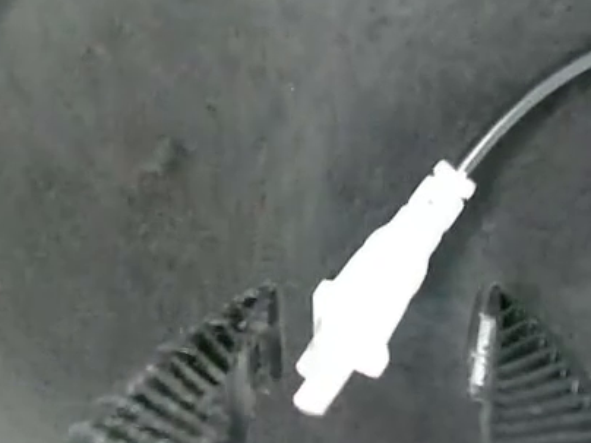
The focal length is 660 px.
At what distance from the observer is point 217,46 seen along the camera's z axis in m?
0.12

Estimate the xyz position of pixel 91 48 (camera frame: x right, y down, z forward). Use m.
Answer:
(-0.039, -0.033, 0.130)

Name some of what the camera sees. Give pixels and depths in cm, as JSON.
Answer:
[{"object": "white plug", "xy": [375, 294], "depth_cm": 12.4}]

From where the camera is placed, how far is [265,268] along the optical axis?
0.456ft

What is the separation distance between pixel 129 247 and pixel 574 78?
0.09 meters

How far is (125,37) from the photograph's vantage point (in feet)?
0.42

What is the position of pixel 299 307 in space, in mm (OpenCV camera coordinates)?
(1, 18, 141)

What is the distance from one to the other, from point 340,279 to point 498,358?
3.8 centimetres

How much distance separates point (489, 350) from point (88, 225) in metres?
0.09

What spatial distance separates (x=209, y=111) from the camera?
0.13 m

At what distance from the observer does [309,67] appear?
0.402 ft

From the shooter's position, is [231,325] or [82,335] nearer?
[231,325]

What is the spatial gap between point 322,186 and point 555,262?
47 millimetres

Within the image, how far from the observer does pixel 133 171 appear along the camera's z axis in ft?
0.45

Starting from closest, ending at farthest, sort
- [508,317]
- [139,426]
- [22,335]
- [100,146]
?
[139,426], [508,317], [100,146], [22,335]

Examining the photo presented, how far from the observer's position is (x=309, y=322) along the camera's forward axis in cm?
14.2

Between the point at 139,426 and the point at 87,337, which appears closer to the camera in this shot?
the point at 139,426

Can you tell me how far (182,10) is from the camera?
4.87 inches
